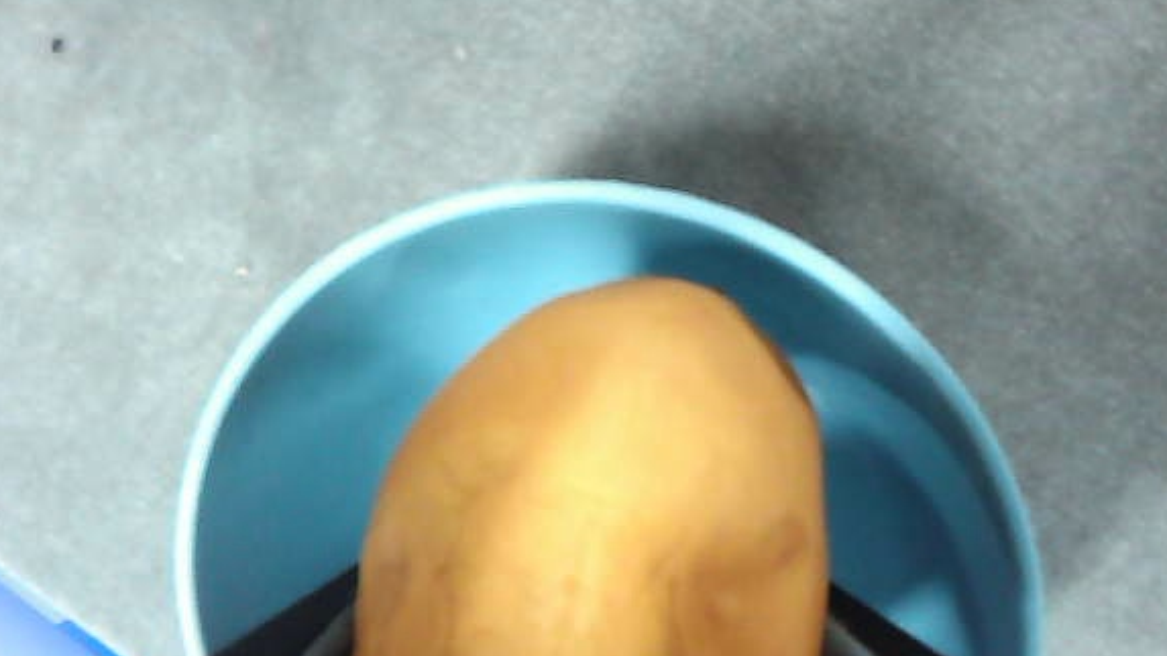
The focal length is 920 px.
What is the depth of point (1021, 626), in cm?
11.6
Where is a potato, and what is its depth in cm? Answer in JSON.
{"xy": [595, 593], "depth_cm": 8.3}
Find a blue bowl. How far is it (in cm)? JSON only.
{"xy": [314, 402], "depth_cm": 14.0}
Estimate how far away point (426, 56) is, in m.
0.17
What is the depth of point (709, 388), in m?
0.10
